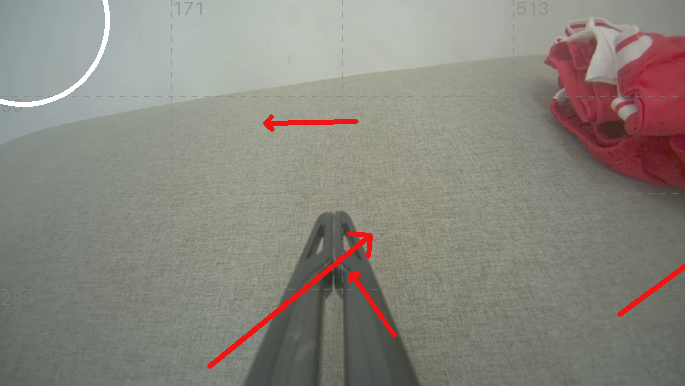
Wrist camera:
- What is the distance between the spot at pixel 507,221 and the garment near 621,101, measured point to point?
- 9.5 cm.
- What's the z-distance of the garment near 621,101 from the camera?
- 14.3 cm.
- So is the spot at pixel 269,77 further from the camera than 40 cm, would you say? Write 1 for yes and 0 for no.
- 1
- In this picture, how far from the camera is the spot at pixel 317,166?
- 20.8 cm.
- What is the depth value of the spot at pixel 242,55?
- 52.2 cm.
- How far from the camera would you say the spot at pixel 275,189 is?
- 19.6 cm.
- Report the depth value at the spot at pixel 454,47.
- 50.1 cm.
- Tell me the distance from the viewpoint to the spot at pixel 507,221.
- 15.4 cm.
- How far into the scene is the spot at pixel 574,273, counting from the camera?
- 13.0 cm.
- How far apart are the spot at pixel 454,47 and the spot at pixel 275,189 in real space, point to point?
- 50.5 cm.
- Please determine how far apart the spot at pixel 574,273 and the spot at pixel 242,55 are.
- 61.4 cm.
